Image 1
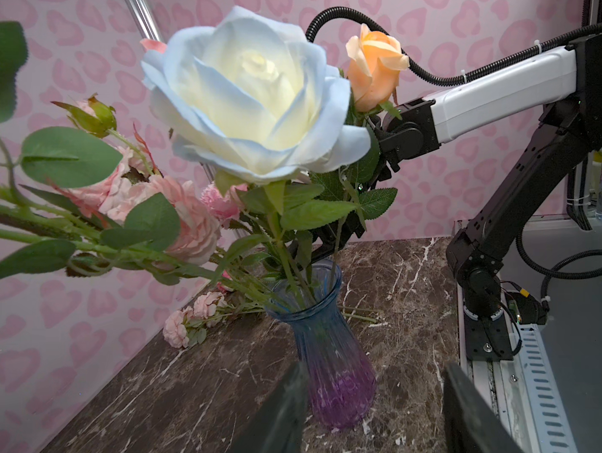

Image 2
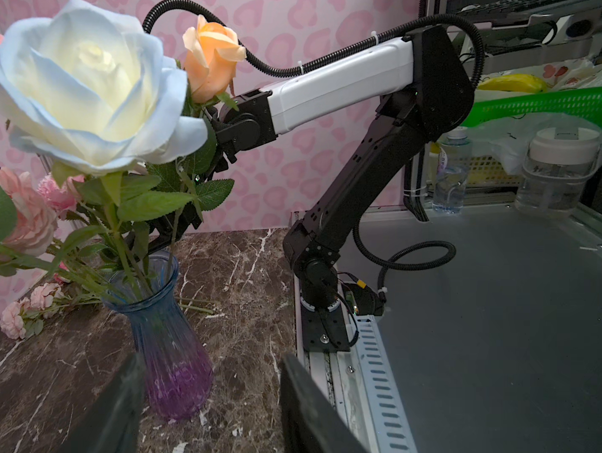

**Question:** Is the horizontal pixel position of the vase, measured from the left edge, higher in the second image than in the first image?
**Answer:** no

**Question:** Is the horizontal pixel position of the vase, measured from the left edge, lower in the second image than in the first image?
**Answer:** yes

